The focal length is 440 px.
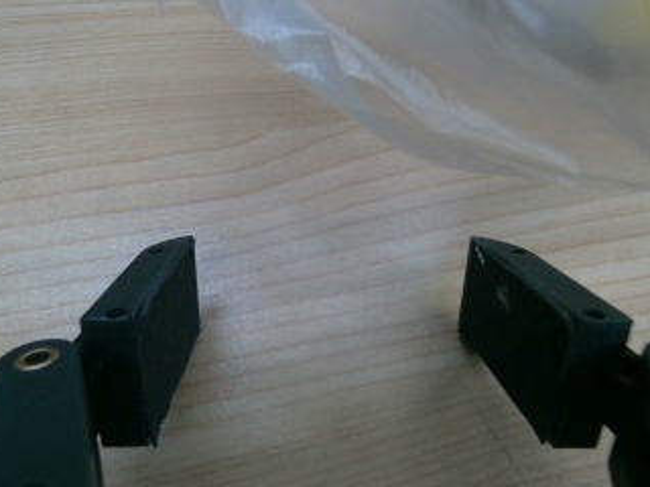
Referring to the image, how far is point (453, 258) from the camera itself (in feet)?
0.393

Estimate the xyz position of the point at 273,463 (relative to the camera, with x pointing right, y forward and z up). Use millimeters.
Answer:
(-11, 91, -46)

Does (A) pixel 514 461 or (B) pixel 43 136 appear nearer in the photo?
(A) pixel 514 461

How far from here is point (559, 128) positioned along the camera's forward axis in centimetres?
14.6

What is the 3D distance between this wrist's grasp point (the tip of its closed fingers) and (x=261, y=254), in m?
0.017

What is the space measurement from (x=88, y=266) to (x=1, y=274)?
0.074 ft

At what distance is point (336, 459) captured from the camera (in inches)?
3.66

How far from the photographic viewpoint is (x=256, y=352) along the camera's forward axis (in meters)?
0.103

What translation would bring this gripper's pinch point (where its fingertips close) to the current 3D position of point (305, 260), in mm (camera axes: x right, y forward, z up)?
(-5, 2, 3)

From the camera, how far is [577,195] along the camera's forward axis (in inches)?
5.24

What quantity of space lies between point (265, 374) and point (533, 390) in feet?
0.180

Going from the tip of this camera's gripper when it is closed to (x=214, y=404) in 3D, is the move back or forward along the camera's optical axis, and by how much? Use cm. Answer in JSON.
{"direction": "back", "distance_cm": 1.8}

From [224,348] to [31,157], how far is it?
0.283 ft

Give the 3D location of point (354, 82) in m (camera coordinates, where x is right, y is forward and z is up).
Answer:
(0.009, 0.139, 0.051)

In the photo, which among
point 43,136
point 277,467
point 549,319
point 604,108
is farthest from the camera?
point 604,108

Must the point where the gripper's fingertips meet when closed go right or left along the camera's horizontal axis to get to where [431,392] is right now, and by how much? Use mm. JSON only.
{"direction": "right", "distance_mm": 24}

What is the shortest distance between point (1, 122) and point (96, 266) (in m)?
0.067

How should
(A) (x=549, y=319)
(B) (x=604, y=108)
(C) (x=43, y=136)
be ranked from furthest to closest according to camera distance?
(B) (x=604, y=108)
(C) (x=43, y=136)
(A) (x=549, y=319)

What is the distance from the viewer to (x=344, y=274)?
11.5 cm

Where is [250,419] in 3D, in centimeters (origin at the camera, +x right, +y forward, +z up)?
(-1.6, 9.5, -3.9)

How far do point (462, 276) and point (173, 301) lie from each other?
0.244ft

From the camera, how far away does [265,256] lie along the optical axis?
11.6 centimetres

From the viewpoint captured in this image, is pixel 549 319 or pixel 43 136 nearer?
pixel 549 319

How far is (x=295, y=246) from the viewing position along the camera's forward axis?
11.8cm

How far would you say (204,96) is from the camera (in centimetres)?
14.4

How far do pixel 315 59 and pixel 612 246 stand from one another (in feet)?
0.342
